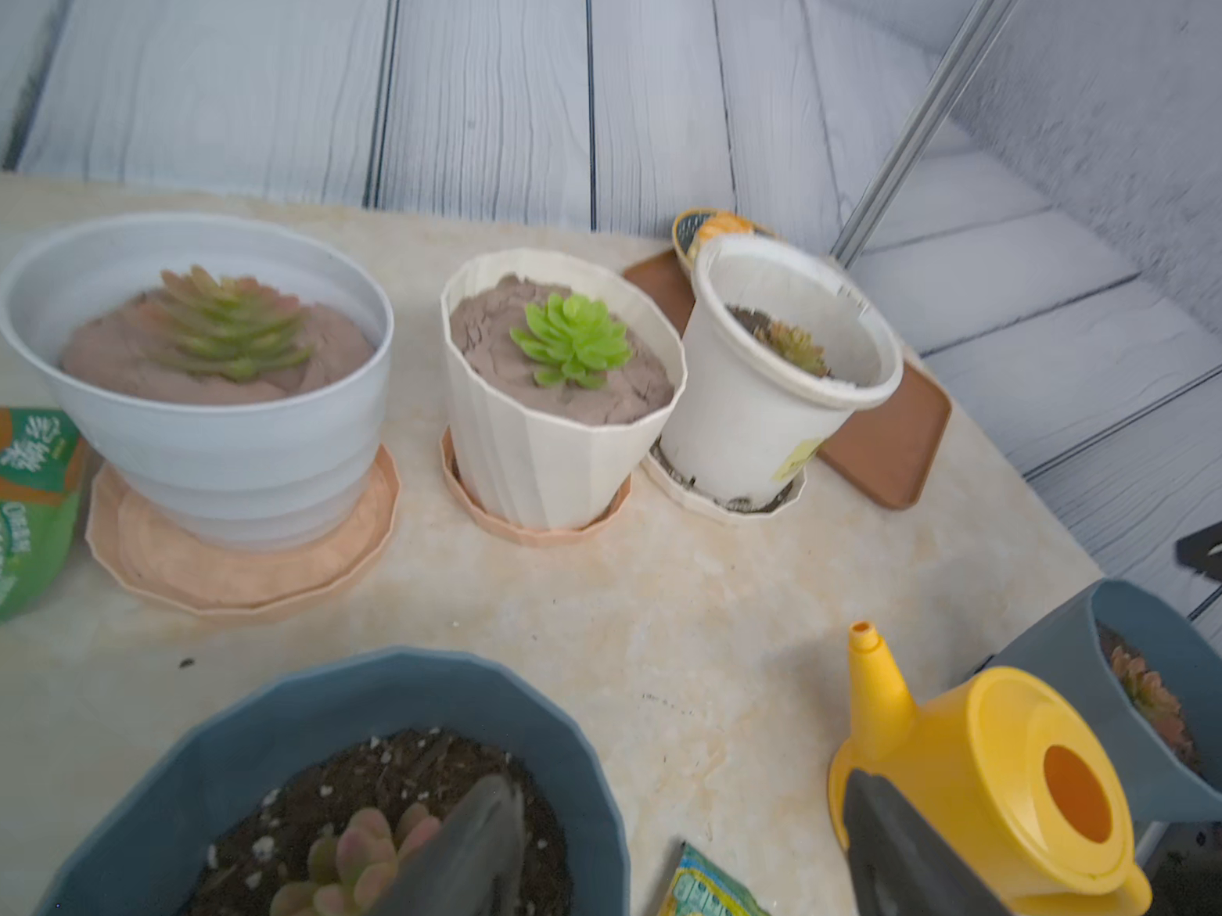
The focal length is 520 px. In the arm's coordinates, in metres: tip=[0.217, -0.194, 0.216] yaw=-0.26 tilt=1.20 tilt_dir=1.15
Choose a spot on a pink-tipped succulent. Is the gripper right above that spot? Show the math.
Pink-tipped succulent: pixel (355, 863)
Where the gripper would land: (496, 898)
Gap right in the picture: about -0.057 m
Gap up in the picture: about 0.000 m
Picture right, in the arm's axes = (cos(yaw), sin(yaw)) = (cos(-0.26), sin(-0.26)) = (0.966, -0.257)
Picture up, in the arm's axes = (-sin(yaw), cos(yaw)) = (0.257, 0.966)
Move = gap right * picture right + gap up * picture up = -0.057 * (0.966, -0.257) + 0.000 * (0.257, 0.966) = (-0.055, 0.015) m
New position = tip + move = (0.217, -0.194) + (-0.055, 0.015) = (0.162, -0.179) m
Length of the move = sqrt((-0.055)^2 + 0.015^2) = 0.057 m
Lined up (within 0.02 m)? 0.057 >= 0.02, so no
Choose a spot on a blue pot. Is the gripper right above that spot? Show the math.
Blue pot: pixel (126, 880)
Where the gripper would land: (496, 898)
Gap right in the picture: about -0.109 m
Gap up in the picture: about -0.006 m (measured parallel to the ground, though from here the point appears above the landing spot)
Picture right, in the arm's axes = (cos(yaw), sin(yaw)) = (cos(-0.26), sin(-0.26)) = (0.966, -0.257)
Picture up, in the arm's axes = (-sin(yaw), cos(yaw)) = (0.257, 0.966)
Move = gap right * picture right + gap up * picture up = -0.109 * (0.966, -0.257) + (-0.006) * (0.257, 0.966) = (-0.107, 0.022) m
New position = tip + move = (0.217, -0.194) + (-0.107, 0.022) = (0.110, -0.172) m
Length of the move = sqrt((-0.107)^2 + 0.022^2) = 0.109 m
Lined up (within 0.02 m)? 0.109 >= 0.02, so no
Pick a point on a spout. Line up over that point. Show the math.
Spout: pixel (882, 707)
Where the gripper would land: (496, 898)
Gap right in the picture: about 0.172 m
Gap up in the picture: about 0.076 m
Picture right, in the arm's axes = (cos(yaw), sin(yaw)) = (cos(-0.26), sin(-0.26)) = (0.966, -0.257)
Picture up, in the arm's axes = (-sin(yaw), cos(yaw)) = (0.257, 0.966)
Move = gap right * picture right + gap up * picture up = 0.172 * (0.966, -0.257) + 0.076 * (0.257, 0.966) = (0.186, 0.029) m
New position = tip + move = (0.217, -0.194) + (0.186, 0.029) = (0.403, -0.165) m
Length of the move = sqrt(0.186^2 + 0.029^2) = 0.188 m
Lined up to begin with (within 0.02 m)? 0.188 >= 0.02, so no
